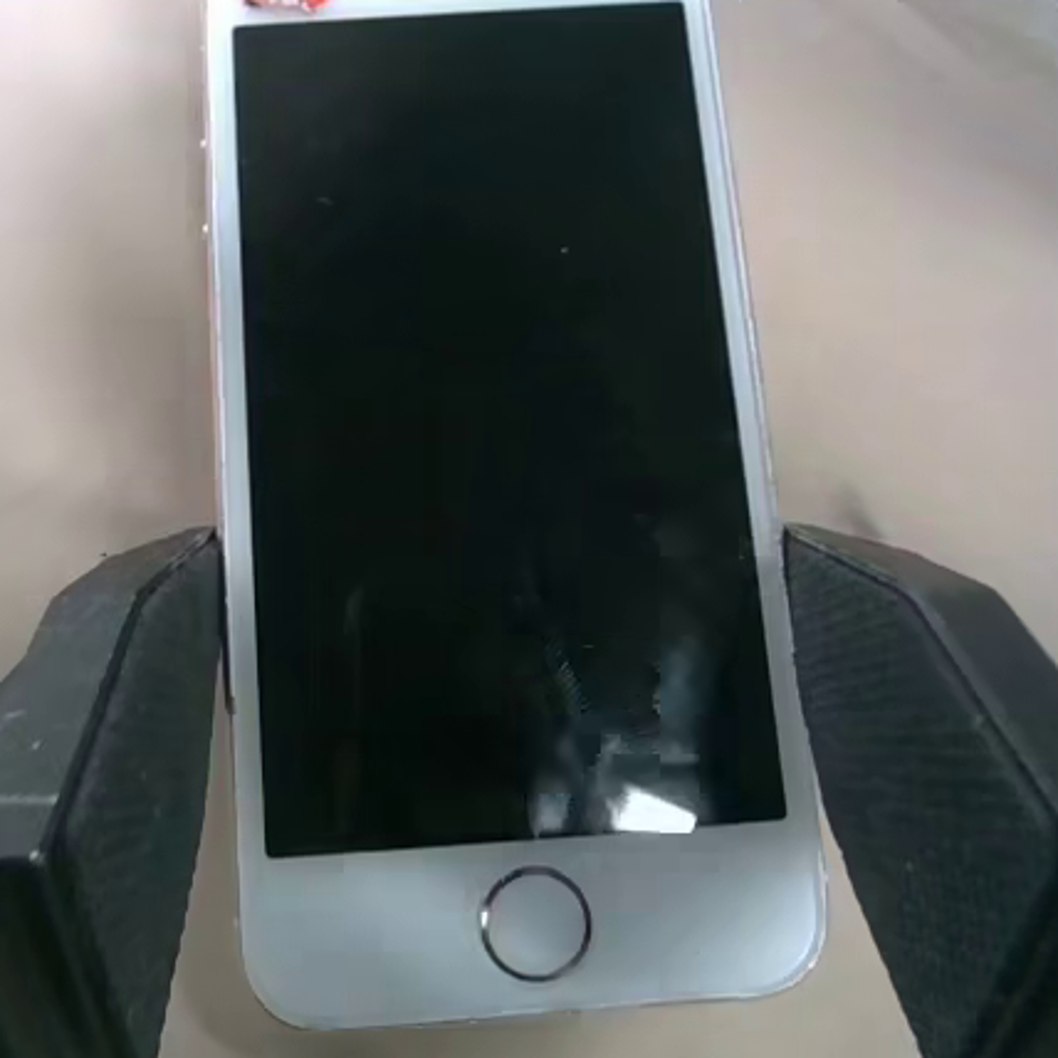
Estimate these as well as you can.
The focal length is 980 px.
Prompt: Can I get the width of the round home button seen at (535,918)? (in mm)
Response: I'd say 10 mm.

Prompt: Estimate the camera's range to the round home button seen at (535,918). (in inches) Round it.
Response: 4 in or so.

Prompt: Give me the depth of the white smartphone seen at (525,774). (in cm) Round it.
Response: I'd say 9 cm.

